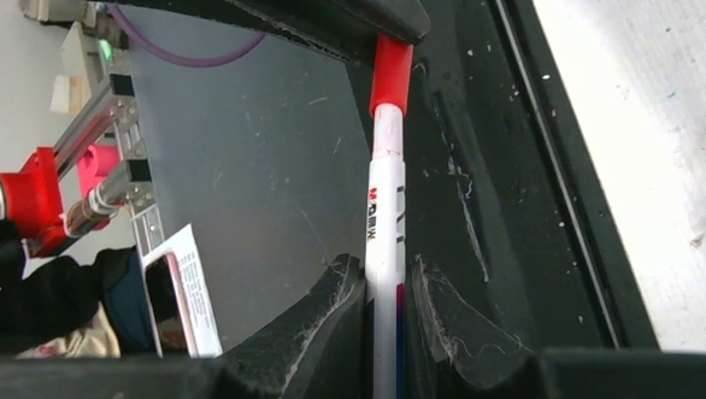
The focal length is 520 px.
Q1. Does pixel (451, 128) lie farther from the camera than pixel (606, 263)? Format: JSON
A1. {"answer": true}

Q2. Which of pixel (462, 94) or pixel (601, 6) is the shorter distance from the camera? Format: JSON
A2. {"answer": "pixel (601, 6)"}

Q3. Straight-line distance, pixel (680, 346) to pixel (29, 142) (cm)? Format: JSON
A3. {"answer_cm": 241.3}

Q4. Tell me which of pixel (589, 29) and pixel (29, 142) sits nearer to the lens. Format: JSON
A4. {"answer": "pixel (589, 29)"}

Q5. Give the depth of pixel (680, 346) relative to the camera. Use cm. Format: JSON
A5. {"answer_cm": 26.6}

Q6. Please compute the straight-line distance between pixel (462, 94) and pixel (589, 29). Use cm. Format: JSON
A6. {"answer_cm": 9.3}

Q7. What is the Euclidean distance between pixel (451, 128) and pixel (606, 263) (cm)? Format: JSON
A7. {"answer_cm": 13.7}

